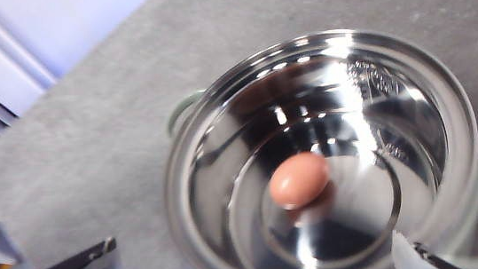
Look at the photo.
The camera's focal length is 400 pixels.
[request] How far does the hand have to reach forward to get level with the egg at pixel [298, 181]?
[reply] 8 inches.
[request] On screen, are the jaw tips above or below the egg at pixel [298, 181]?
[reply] Below.
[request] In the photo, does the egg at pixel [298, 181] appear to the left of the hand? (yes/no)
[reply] No.
